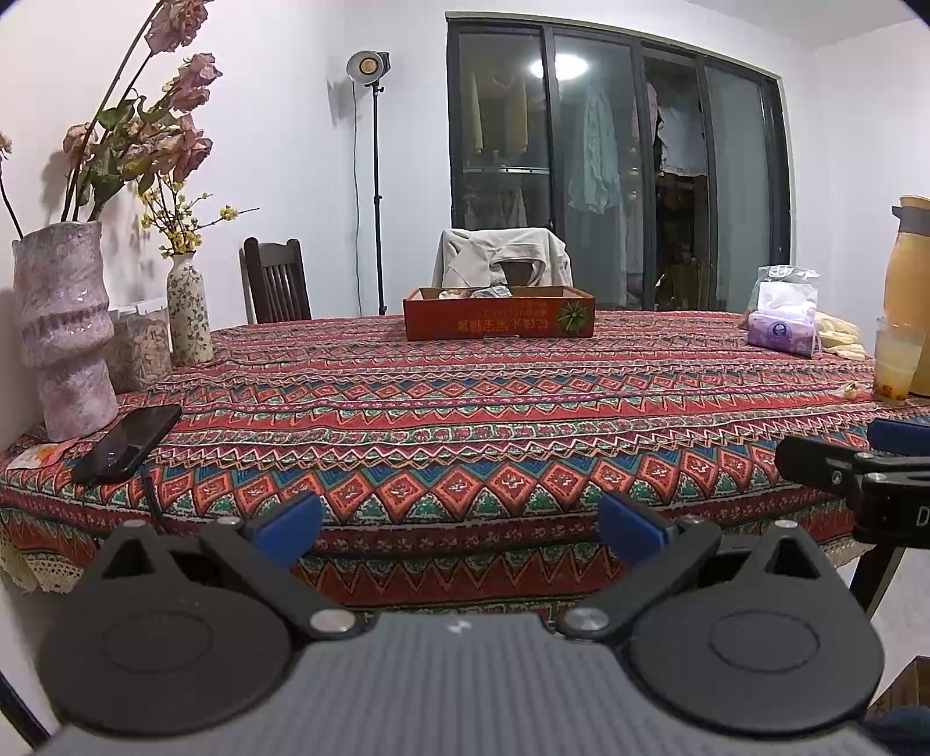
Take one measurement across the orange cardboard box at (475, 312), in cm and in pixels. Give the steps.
Real size ≈ 32.4 cm
Opposite edges: (405, 314), (594, 310)
Size in pixels = √((594 - 405)² + (314 - 310)²) = 189 px
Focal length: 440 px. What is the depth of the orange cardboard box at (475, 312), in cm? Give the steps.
Distance = focal length × real size / size in pixels = 440 × 32.4 / 189 = 75.4 cm
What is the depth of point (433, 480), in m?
0.294
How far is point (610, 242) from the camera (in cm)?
251.7
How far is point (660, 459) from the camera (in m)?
0.302
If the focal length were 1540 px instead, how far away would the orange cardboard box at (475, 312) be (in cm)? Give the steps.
Distance = focal length × real size / size in pixels = 1540 × 32.4 / 189 = 264.0 cm
